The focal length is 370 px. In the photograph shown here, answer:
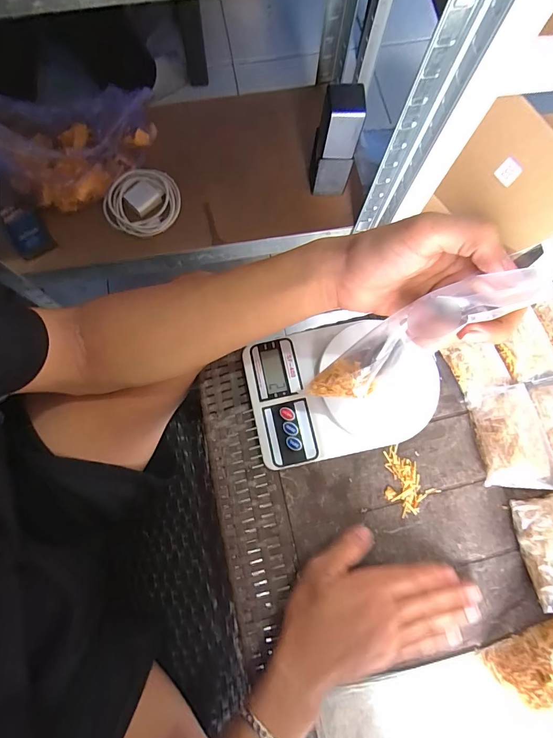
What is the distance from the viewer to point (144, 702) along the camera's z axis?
0.394 meters

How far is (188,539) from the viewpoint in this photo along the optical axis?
1.582 ft

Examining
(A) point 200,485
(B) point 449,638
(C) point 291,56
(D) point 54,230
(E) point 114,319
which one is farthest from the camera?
(C) point 291,56

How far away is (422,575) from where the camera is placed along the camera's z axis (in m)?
0.345

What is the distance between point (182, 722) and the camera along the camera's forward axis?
15.50 inches

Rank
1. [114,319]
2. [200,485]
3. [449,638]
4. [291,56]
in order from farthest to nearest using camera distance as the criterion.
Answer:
[291,56] > [200,485] > [449,638] > [114,319]

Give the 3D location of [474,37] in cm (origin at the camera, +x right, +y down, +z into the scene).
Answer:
(17.7, -29.8, 32.6)

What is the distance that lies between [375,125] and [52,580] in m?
0.885

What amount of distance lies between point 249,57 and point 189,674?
1374 millimetres

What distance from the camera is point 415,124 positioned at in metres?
0.413

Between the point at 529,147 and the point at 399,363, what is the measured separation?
480 mm

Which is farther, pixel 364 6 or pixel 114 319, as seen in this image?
pixel 364 6

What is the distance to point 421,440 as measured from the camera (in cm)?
38.9

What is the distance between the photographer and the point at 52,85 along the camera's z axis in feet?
3.541

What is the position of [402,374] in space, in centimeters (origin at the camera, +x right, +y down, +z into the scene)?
(12.1, 0.4, 36.5)

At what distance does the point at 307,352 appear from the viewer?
14.99 inches

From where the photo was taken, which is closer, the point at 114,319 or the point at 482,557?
the point at 114,319

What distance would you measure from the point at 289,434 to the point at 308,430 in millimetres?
18

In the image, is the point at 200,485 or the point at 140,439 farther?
the point at 200,485

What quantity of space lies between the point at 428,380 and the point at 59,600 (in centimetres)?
44.6

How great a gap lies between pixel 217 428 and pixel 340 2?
24.76 inches

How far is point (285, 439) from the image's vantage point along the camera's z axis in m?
0.366

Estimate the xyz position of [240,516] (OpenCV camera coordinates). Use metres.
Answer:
(-0.036, 0.142, 0.369)
